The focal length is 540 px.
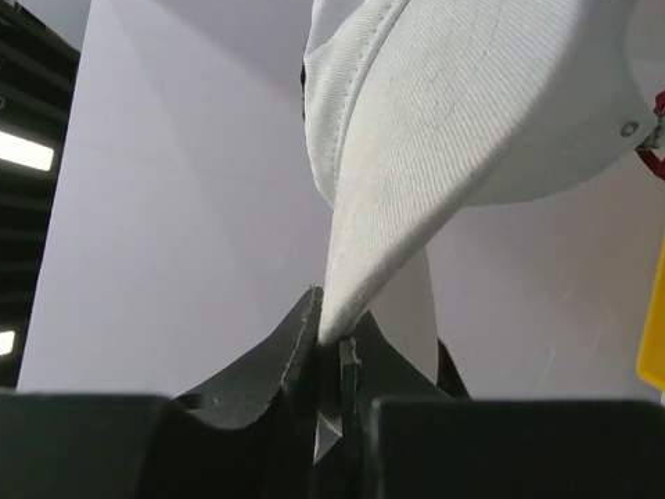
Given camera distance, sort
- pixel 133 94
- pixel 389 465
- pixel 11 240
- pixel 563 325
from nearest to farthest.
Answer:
pixel 389 465 → pixel 563 325 → pixel 133 94 → pixel 11 240

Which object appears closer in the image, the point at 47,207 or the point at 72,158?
the point at 72,158

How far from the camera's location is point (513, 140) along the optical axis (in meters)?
0.10

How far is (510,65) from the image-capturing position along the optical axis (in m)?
0.10

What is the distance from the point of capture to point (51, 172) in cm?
285.4

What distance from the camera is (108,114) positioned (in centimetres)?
87.2

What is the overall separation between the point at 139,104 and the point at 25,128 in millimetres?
2187

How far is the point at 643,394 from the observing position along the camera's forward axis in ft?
2.55

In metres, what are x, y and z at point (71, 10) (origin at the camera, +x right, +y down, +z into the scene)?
(-0.510, -0.467, 1.069)

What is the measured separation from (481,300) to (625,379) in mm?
242

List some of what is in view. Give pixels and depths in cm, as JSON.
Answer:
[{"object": "white brim", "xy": [399, 194], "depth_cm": 11.5}]

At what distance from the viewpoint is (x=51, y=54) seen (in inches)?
106.40

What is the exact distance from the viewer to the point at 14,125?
2.60 metres

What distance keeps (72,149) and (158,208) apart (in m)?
0.17

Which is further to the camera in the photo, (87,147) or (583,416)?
(87,147)

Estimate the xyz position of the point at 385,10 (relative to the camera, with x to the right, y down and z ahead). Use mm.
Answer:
(14, -64, 143)

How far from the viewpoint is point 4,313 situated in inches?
110.02

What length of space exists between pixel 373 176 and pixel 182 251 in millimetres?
773
